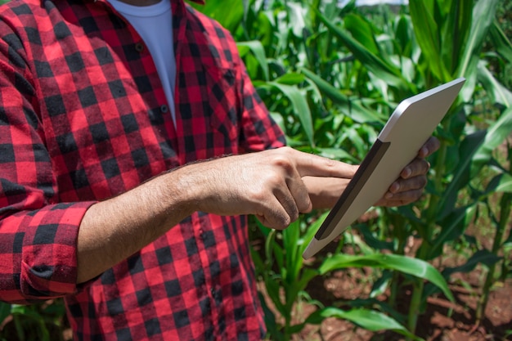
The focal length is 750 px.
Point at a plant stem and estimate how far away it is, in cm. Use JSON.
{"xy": [427, 237], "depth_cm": 150.5}
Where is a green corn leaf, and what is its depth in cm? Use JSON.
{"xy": [390, 265], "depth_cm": 131.2}
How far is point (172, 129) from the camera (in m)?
1.018
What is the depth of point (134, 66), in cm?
99.2
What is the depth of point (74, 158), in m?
0.939
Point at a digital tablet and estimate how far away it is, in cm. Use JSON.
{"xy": [388, 159], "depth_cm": 79.4}
